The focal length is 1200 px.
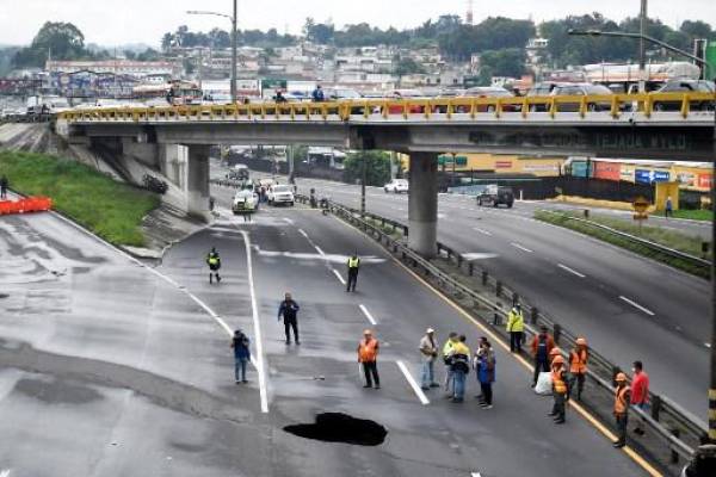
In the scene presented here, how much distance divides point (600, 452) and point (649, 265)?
98.9 ft

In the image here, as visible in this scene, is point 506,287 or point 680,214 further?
point 680,214

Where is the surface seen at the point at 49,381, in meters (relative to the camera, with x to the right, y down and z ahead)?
(-7.07, 3.27, 27.59)

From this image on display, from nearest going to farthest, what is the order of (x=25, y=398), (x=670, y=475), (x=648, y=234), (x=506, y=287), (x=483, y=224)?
(x=670, y=475)
(x=25, y=398)
(x=506, y=287)
(x=648, y=234)
(x=483, y=224)

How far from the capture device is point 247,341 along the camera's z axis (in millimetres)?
27531

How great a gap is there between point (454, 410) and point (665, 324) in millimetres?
14290

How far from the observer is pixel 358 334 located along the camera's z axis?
3453 cm

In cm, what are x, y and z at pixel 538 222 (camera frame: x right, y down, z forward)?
(1090, -97, 7262)

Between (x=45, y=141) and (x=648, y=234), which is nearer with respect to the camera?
(x=648, y=234)

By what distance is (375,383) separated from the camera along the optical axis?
2750 centimetres

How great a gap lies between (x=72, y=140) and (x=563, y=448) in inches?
2422

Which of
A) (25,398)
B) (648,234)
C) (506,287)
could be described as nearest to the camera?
(25,398)

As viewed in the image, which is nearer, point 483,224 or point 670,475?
point 670,475

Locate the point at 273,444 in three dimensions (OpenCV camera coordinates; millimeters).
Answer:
(-1598, 3911, 22891)

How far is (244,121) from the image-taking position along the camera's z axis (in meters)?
61.6

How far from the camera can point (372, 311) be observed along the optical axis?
38469mm

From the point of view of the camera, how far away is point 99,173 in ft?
240

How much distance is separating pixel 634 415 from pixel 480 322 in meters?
11.8

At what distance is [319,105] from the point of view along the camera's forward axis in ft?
182

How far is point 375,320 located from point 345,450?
1438 centimetres

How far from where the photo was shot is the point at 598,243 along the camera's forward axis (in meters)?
60.0

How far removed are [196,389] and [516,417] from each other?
285 inches

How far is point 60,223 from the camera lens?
5684cm
